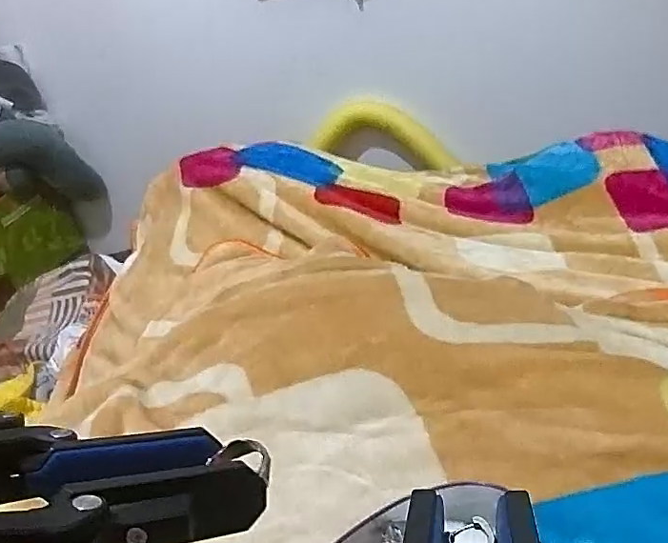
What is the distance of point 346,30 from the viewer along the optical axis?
1.389 metres

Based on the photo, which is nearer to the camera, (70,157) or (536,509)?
(536,509)

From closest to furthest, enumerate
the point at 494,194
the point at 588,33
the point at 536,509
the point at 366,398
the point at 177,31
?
the point at 536,509, the point at 366,398, the point at 494,194, the point at 588,33, the point at 177,31

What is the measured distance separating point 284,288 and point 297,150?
47.7cm

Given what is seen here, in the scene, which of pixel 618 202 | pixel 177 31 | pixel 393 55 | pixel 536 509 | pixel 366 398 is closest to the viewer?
pixel 536 509

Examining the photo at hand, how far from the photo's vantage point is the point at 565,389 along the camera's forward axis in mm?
302

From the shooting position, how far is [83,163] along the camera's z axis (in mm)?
1752

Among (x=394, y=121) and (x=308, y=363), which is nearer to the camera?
(x=308, y=363)

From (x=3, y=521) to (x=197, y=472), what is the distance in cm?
5.1

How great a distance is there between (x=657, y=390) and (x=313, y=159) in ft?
2.146

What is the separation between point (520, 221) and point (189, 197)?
42.2 cm

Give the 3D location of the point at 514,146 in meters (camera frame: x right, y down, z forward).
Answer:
(0.433, -0.321, 1.397)

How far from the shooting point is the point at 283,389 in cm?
36.4

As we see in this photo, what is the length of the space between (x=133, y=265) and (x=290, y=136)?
0.902m

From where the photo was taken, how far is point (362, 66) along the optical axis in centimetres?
142.0

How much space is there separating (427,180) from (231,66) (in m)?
0.912

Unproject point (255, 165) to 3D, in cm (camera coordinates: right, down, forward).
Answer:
(-10.6, -14.1, 76.9)

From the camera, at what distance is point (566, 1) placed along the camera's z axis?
119.0 cm

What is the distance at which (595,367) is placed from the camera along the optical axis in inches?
12.35

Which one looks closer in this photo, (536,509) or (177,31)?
(536,509)

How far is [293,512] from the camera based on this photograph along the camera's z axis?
0.279 meters

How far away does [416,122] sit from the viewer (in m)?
1.443

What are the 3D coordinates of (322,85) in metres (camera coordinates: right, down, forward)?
(-0.044, -0.480, 1.474)
